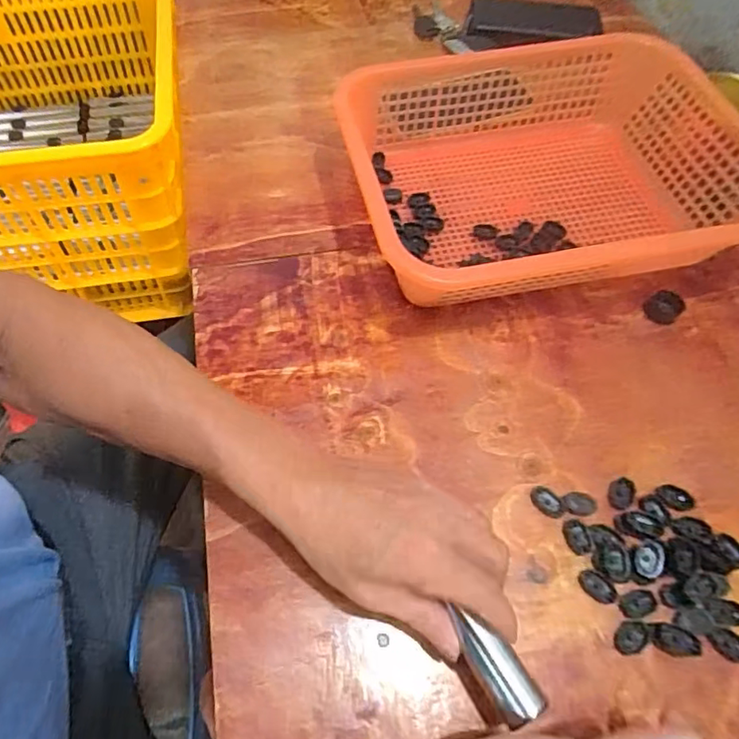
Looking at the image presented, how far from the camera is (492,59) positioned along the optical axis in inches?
19.87

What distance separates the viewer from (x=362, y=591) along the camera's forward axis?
34.0 centimetres

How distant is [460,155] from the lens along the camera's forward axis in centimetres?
56.3

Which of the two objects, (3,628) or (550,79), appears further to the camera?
(550,79)

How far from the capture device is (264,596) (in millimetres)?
379

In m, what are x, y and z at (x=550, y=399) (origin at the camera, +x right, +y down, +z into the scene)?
(0.134, 0.018, 0.464)

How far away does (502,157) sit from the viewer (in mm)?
566

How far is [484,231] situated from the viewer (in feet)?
1.719

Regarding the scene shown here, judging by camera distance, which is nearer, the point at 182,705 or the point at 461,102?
the point at 461,102

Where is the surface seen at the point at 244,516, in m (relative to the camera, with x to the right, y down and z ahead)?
(-0.091, 0.100, 0.397)

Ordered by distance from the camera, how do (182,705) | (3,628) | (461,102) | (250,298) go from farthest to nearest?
(182,705) → (461,102) → (250,298) → (3,628)

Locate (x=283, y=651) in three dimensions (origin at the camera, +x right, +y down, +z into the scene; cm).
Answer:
(-5.8, 17.1, 36.8)

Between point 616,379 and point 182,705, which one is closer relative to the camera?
point 616,379

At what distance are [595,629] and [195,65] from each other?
665 mm

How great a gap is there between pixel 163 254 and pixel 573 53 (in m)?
0.477

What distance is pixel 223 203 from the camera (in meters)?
0.516

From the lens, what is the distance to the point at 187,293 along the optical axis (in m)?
0.680

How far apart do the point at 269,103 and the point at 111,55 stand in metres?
0.350

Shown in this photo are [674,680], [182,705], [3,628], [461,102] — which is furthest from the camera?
[182,705]

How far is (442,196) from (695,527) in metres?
0.323

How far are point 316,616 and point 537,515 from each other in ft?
0.543

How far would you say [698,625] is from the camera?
40.4 cm

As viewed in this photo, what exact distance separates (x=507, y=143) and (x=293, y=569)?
1.498 feet
